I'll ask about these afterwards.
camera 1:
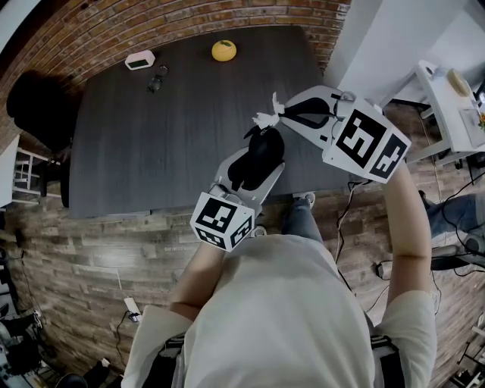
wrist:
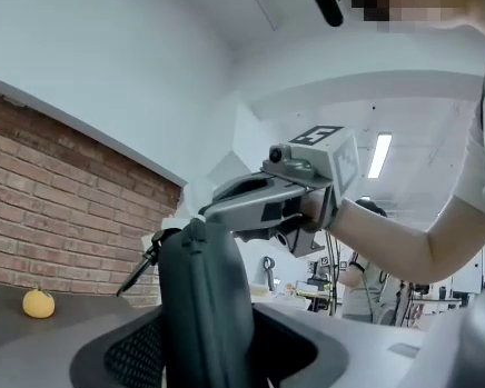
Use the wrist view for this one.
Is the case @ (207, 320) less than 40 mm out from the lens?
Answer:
no
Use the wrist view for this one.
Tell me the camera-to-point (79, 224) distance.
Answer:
485 mm
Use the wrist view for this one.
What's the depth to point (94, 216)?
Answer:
549 mm
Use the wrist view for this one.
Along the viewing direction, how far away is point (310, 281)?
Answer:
3147 mm
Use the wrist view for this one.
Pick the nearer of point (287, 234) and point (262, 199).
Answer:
point (262, 199)
